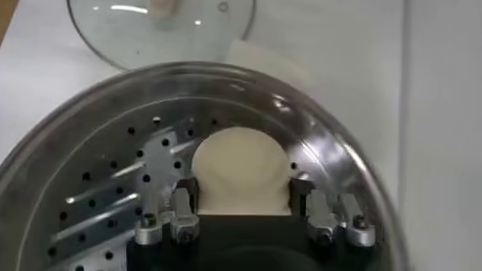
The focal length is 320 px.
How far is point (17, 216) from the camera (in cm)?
23.3
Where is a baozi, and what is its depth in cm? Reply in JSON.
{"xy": [238, 170], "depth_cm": 21.8}
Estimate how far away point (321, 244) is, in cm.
14.7
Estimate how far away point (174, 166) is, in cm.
29.2
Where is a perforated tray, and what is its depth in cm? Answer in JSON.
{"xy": [112, 192], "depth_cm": 27.7}
